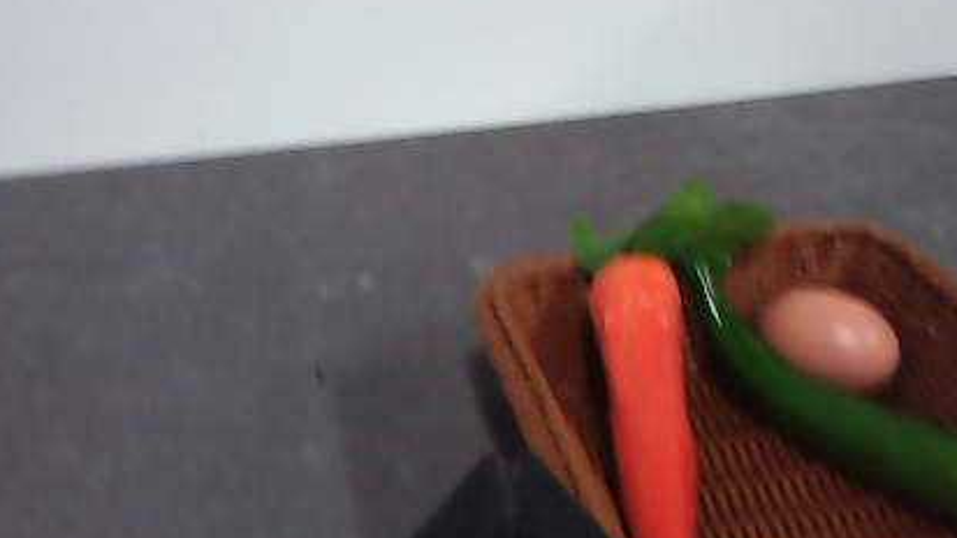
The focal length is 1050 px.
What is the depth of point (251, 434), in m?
0.462
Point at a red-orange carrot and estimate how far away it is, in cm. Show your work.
Location: (636, 300)
Edges: (613, 433), (688, 420)
Apparent size = √((688 - 613)² + (433 - 420)²) = 76 px
Actual size ≈ 2.8 cm
Depth = focal length × actual size / apparent size = 1050 × 2.8 / 76 = 38.7 cm
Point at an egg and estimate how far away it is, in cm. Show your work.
Location: (826, 332)
Edges: (771, 304), (895, 366)
Apparent size = √((895 - 771)² + (366 - 304)²) = 139 px
Actual size ≈ 5.5 cm
Depth = focal length × actual size / apparent size = 1050 × 5.5 / 139 = 41.5 cm
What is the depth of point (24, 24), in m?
0.666
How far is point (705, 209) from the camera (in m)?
0.447
